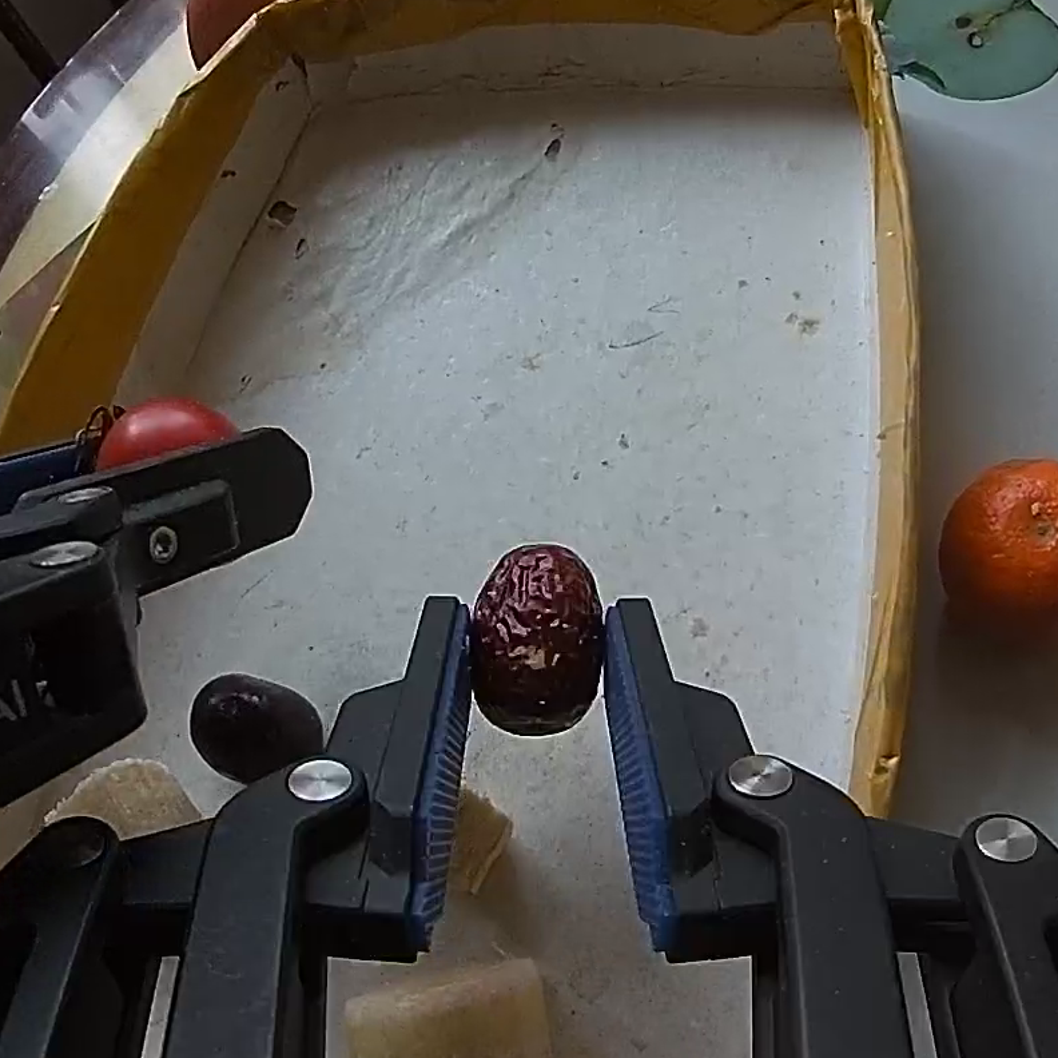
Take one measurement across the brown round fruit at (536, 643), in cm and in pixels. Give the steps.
Actual size ≈ 2.9 cm
Opposite edges: (536, 545), (536, 735)
Apparent size = 735 - 545 = 190 px
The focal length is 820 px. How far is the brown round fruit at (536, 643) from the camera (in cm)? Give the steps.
Distance = focal length × actual size / apparent size = 820 × 2.9 / 190 = 12.5 cm
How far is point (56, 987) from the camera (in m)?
0.048
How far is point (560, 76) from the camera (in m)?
0.235
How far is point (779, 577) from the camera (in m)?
0.154
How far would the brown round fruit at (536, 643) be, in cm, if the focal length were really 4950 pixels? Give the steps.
Distance = focal length × actual size / apparent size = 4950 × 2.9 / 190 = 75.6 cm
